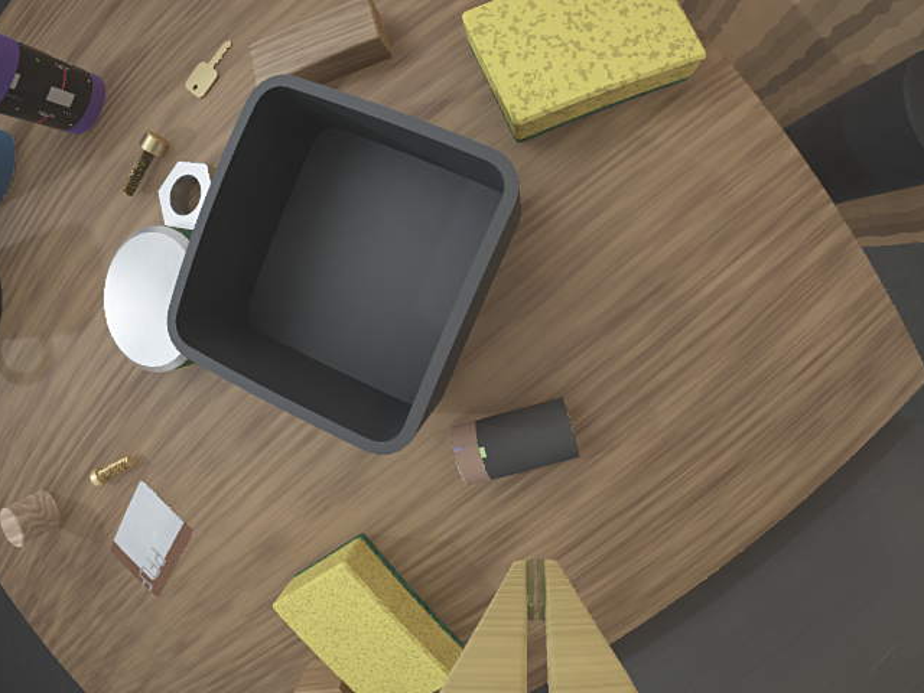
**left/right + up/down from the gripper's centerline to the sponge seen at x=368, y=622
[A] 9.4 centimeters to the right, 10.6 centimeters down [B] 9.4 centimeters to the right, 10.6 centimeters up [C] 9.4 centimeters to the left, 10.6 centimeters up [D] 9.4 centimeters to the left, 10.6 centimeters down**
[D]

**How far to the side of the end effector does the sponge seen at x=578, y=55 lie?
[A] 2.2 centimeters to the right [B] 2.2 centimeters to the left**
[A]

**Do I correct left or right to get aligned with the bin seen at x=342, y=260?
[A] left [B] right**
[A]

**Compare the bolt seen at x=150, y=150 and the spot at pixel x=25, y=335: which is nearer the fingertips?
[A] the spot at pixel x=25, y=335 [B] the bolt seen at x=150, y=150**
[B]

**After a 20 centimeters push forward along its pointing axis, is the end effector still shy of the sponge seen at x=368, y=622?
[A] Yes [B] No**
[B]

